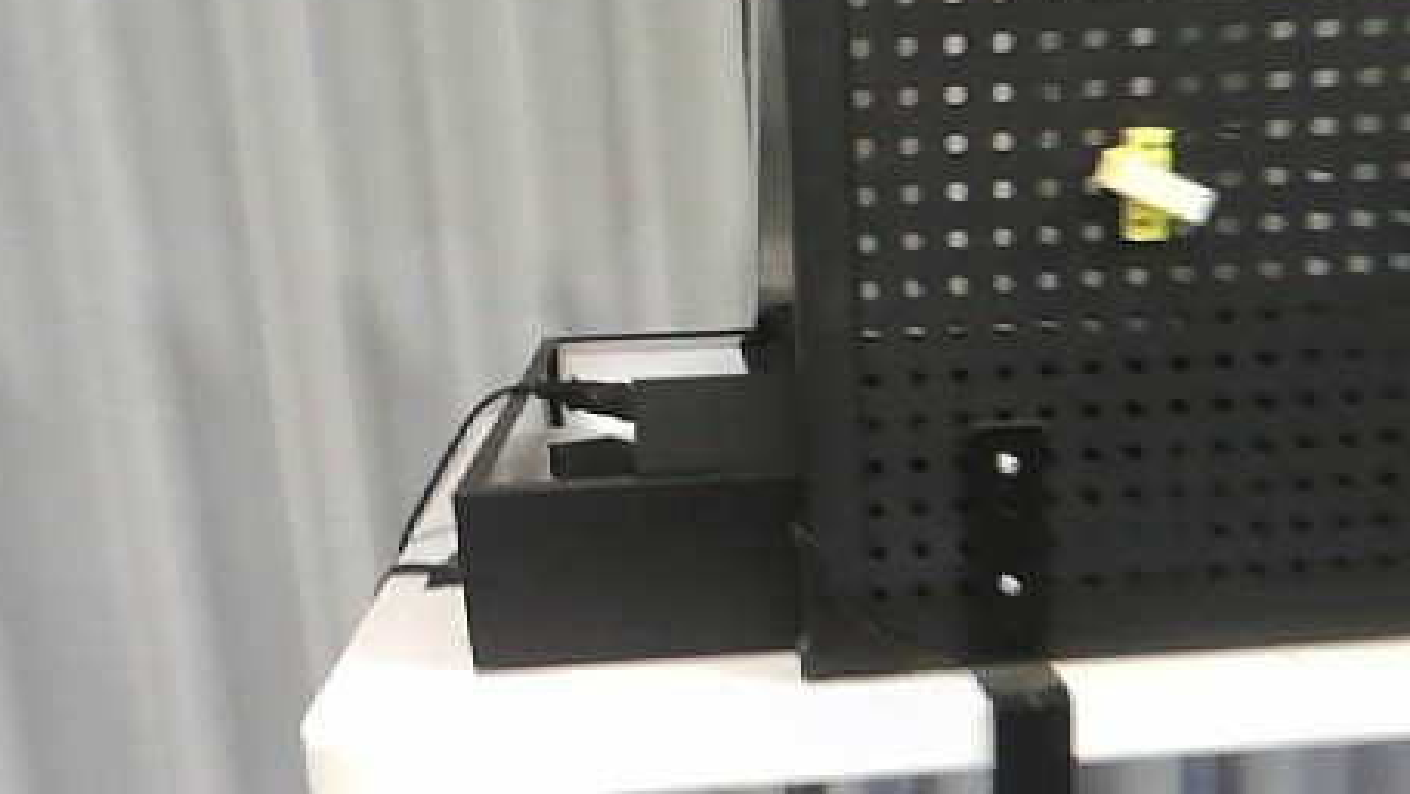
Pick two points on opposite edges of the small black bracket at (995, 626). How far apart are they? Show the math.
Real size: about 3.0 cm
Endpoints: (967, 629), (1047, 623)
Apparent size = sqrt((1047 - 967)^2 + (629 - 623)^2) = 80 px
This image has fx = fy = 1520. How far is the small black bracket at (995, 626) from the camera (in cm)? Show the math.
Distance = focal length * real size / apparent size = 1520 * 3.0 / 80 = 57.0 cm
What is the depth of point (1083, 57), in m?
0.51
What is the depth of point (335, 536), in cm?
127.8
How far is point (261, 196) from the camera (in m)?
1.21
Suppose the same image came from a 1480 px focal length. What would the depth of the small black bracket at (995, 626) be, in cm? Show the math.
Distance = focal length * real size / apparent size = 1480 * 3.0 / 80 = 55.5 cm
